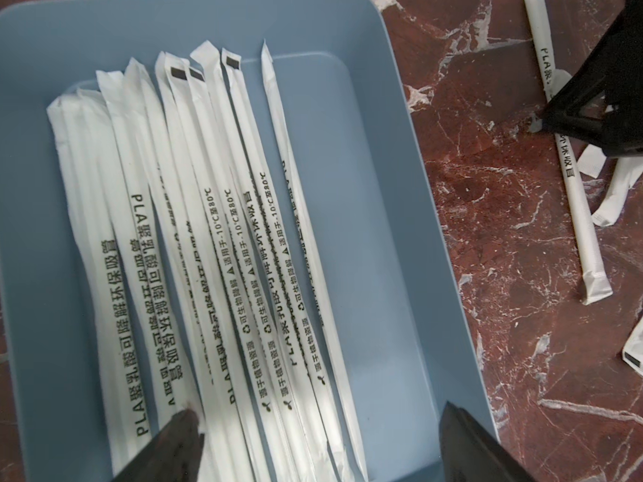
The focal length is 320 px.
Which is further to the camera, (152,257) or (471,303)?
(471,303)

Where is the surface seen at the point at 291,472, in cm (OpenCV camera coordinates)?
(-1.5, 10.8, 15.9)

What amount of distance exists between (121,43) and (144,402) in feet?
0.550

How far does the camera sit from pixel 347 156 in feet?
0.632

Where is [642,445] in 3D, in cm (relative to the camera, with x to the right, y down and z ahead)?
(20.2, 12.1, 20.0)

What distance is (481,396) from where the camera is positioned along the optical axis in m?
0.150

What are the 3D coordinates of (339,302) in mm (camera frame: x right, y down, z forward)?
(10, 32, 179)

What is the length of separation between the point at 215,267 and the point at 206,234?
0.017 meters

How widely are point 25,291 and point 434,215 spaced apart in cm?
18.0

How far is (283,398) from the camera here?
0.162 metres

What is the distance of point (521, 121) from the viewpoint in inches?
8.64

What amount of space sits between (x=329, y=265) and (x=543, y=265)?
14.1 cm

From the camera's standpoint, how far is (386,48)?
166 mm

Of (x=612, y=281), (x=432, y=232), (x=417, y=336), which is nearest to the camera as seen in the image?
(x=432, y=232)

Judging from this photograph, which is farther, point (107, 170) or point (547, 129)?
point (547, 129)

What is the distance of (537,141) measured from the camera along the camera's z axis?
22.0 centimetres

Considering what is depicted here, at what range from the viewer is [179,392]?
0.153 metres

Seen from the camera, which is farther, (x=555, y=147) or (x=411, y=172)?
(x=555, y=147)

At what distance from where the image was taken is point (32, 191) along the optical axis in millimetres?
145

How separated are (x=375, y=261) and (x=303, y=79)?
0.112m

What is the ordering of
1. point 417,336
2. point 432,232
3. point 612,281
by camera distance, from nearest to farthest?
1. point 432,232
2. point 417,336
3. point 612,281

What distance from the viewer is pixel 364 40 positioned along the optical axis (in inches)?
7.28

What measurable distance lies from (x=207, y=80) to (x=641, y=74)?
0.207 metres
